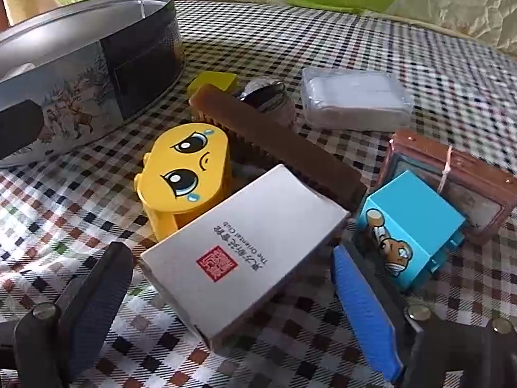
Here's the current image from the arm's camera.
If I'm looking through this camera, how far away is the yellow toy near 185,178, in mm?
138mm

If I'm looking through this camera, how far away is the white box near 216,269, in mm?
106mm

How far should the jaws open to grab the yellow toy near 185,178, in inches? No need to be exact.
2in

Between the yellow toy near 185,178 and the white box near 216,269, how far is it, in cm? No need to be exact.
5cm

